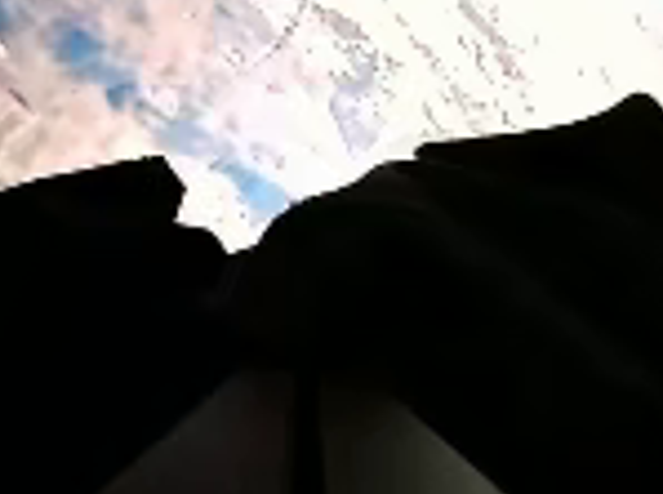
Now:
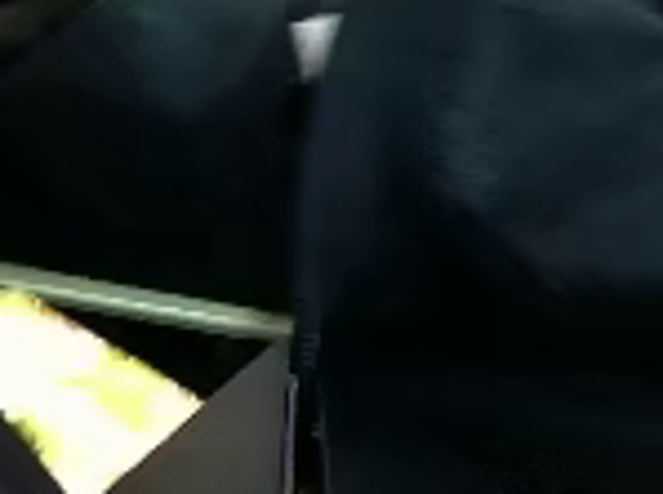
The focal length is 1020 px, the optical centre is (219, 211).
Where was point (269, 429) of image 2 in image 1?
on the gripper
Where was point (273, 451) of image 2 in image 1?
on the gripper
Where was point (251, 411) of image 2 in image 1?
on the gripper
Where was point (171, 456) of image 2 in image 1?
on the gripper
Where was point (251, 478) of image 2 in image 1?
on the gripper
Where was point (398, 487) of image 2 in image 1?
on the gripper
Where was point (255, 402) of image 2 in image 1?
on the gripper
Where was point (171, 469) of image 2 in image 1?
on the gripper
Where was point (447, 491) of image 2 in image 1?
on the gripper
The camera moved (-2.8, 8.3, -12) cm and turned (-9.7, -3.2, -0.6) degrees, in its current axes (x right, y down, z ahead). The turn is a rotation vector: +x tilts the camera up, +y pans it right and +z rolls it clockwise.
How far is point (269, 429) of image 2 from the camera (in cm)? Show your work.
Same point in image 1: it moves with the camera, so can't triangulate
Estimated depth ~ 12.6 cm
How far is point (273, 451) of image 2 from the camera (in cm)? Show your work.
Same point in image 1: it moves with the camera, so can't triangulate
Estimated depth ~ 12.1 cm
